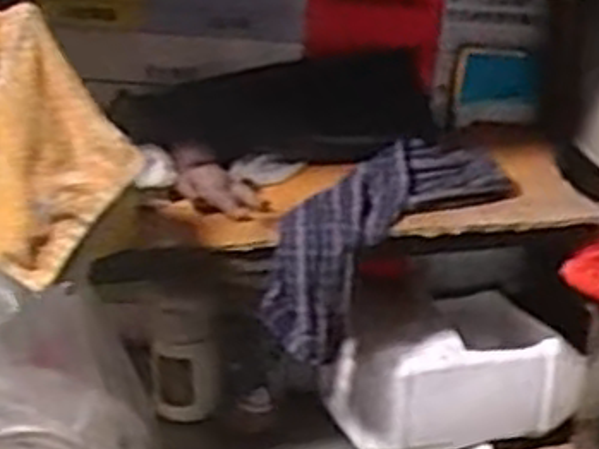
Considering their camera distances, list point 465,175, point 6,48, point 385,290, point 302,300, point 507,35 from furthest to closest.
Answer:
point 385,290, point 507,35, point 465,175, point 302,300, point 6,48

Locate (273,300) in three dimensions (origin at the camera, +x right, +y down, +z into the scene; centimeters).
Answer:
(-2.4, 7.0, 99.3)

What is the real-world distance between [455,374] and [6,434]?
1.497ft

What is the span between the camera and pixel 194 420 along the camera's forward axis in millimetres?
1198

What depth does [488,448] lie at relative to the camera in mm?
1152

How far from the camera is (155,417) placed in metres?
1.197

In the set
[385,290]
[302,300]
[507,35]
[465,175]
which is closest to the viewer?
[302,300]

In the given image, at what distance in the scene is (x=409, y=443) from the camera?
1.116 metres

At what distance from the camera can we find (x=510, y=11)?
1203 millimetres

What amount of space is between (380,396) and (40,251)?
1.287ft

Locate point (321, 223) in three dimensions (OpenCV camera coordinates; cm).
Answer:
(2.1, -0.1, 102.0)

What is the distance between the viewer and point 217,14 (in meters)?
1.149

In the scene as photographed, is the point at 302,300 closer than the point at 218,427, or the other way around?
the point at 302,300

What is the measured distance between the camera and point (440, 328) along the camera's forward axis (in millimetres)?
1145

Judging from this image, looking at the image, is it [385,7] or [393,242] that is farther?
[385,7]

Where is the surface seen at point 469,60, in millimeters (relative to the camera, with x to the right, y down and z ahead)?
(192, -185, 1233)

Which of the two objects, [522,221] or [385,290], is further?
[385,290]

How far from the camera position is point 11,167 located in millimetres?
849

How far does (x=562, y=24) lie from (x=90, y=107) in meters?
0.556

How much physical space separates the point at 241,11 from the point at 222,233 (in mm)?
269

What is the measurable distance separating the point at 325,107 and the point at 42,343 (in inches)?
19.19

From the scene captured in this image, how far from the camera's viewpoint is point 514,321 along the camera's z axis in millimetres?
1197

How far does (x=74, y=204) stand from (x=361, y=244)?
0.273m
